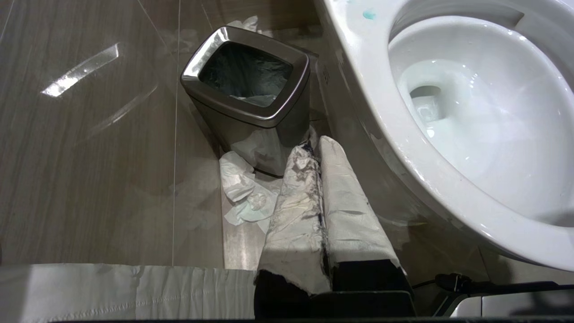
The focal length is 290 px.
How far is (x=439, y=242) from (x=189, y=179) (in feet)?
1.988

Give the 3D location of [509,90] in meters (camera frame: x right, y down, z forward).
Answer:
(0.402, -0.140, 0.525)

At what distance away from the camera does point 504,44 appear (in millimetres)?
521

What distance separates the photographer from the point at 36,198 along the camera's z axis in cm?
24.4

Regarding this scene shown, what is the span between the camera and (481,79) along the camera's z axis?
0.559 m

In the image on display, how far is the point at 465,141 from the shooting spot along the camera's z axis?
0.549 m

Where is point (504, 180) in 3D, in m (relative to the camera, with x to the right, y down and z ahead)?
(0.353, 0.021, 0.472)

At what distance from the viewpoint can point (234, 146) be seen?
756 millimetres

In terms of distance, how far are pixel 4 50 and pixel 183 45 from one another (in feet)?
1.689

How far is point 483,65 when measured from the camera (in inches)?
21.73

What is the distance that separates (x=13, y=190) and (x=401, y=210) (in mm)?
699

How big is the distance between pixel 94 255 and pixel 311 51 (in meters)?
0.921

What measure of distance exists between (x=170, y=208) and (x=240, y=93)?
0.358m

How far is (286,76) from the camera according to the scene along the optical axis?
651 millimetres

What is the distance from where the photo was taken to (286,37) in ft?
3.429

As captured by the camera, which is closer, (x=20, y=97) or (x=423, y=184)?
(x=20, y=97)

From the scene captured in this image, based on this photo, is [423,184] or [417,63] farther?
[417,63]

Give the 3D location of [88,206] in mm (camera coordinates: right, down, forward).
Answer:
(-213, 42, 305)

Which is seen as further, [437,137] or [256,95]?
[256,95]

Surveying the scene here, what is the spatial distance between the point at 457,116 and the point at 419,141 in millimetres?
281

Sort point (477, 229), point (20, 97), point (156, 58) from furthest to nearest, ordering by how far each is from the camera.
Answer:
point (156, 58)
point (477, 229)
point (20, 97)

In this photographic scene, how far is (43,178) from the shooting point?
254 millimetres

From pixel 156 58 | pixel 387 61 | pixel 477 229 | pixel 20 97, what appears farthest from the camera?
pixel 156 58
